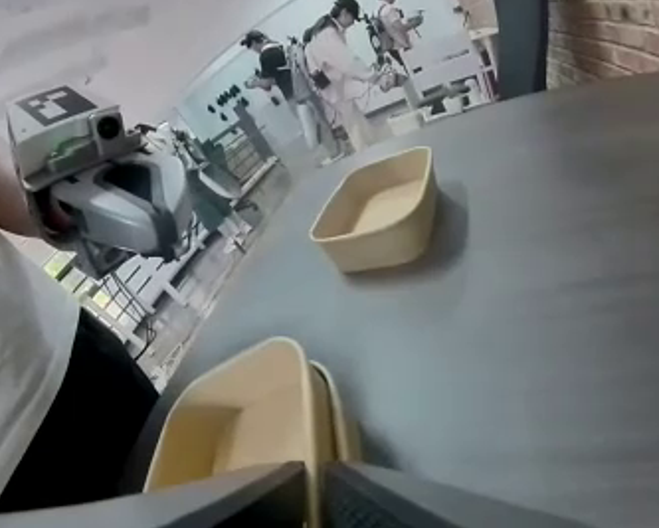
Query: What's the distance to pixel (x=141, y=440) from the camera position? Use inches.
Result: about 10.4 inches
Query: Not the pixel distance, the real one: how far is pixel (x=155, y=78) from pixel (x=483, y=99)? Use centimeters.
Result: about 423.0 centimeters
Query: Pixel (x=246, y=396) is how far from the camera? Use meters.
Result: about 0.183 meters
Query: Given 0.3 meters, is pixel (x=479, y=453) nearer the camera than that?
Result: yes
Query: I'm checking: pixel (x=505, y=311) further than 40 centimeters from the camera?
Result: no
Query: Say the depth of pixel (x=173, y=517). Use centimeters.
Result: about 4.8 centimeters
